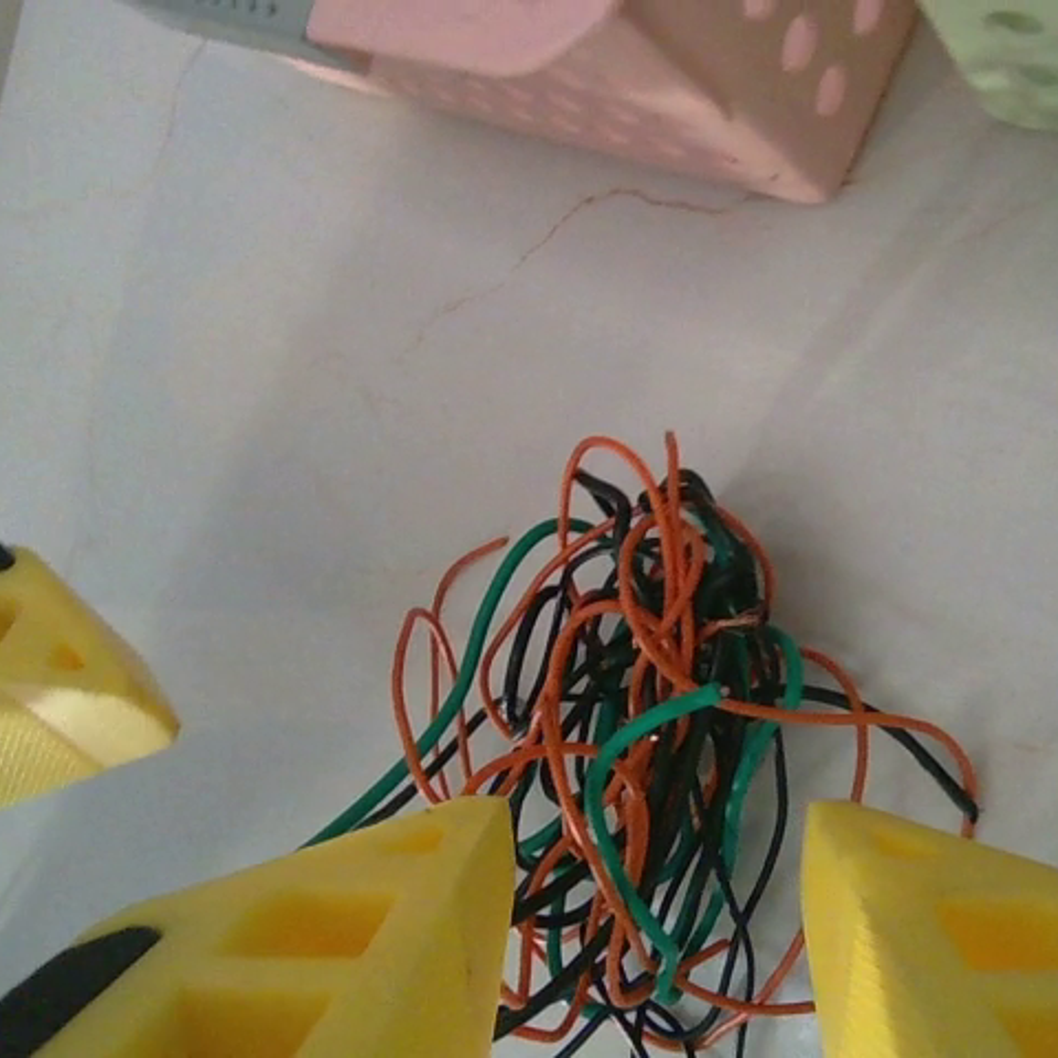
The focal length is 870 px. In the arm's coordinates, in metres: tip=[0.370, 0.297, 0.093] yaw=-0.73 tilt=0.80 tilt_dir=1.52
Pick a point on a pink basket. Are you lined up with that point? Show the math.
Pink basket: at (754, 93)
Spot straight below the gripper: (884, 759)
Gap right in the picture ≈ -0.001 m
Gap up in the picture ≈ 0.105 m
Picture right, in the arm's axes = (cos(yaw), sin(yaw)) = (cos(-0.73), sin(-0.73)) = (0.745, -0.667)
Picture up, in the arm's axes = (-sin(yaw), cos(yaw)) = (0.667, 0.745)
Move = gap right · picture right + gap up · picture up = -0.001 · (0.745, -0.667) + 0.105 · (0.667, 0.745) = (0.069, 0.079) m
New position = tip + move = (0.370, 0.297) + (0.069, 0.079) = (0.439, 0.376) m
Length of the move = √(0.069² + 0.079²) = 0.105 m
Lined up (within 0.02 m)? 0.105 ≥ 0.02, so no
